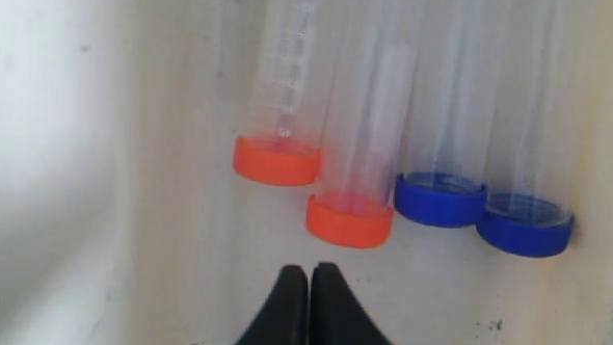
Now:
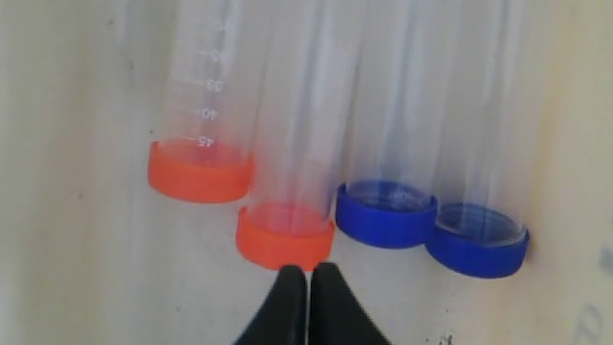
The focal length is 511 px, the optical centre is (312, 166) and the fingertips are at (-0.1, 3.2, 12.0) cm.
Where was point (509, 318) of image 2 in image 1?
[557, 298]
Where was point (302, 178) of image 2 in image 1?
[365, 166]
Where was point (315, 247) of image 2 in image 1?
[375, 227]
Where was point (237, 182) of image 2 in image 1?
[309, 168]
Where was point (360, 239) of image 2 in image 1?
[415, 220]
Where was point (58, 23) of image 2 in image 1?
[167, 37]
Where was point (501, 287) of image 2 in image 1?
[548, 269]
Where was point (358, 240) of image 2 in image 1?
[415, 221]
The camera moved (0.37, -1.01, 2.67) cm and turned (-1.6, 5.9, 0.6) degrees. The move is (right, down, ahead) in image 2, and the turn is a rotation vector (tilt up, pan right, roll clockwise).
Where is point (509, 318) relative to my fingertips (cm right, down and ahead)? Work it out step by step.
In image 1: (557, 298)
Lens distortion: small
Without the rotation = (557, 298) rotated by (1.6, -5.9, -0.6) degrees = (495, 275)
Parallax in y = 275 - 318 = -43 px
Pixels from centre = 275 - 166 = 109 px
Depth = (focal length · move down - pixels from centre · move ahead) / parallax = (511 · (-1.01) - 109 · 2.67) / (-43) = (-516.11 - 291.03) / (-43) = -807.14 / (-43) = 18.8 cm
Right of the camera = (x - centre x) · depth / focal length = (509 - 312) · 18.8 / 511 = 7.2 cm
Down from the camera = (y - centre y) · depth / focal length = (318 - 166) · 18.8 / 511 = 5.6 cm
From the fingertips = (right, down, depth) - fingertips = (7.2, 5.6, 18.8) - (-0.1, 3.2, 12.0) = (7.3, 2.4, 6.8) cm
Between the fingers? no
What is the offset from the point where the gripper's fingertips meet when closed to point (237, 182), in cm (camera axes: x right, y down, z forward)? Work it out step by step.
In image 1: (309, 168)
Lens distortion: small
Without the rotation = (309, 168) rotated by (1.6, -5.9, -0.6) degrees = (256, 154)
Parallax in y = 154 - 182 = -28 px
Pixels from centre = 154 - 166 = -12 px
Depth = (focal length · move down - pixels from centre · move ahead) / parallax = (511 · (-1.01) - (-12) · 2.67) / (-28) = (-516.11 - (-32.04)) / (-28) = -484.07 / (-28) = 17.3 cm
Right of the camera = (x - centre x) · depth / focal length = (237 - 312) · 17.3 / 511 = -2.5 cm
Down from the camera = (y - centre y) · depth / focal length = (182 - 166) · 17.3 / 511 = 0.5 cm
From the fingertips = (right, down, depth) - fingertips = (-2.5, 0.5, 17.3) - (-0.1, 3.2, 12.0) = (-2.4, -2.7, 5.3) cm
Between the fingers? no
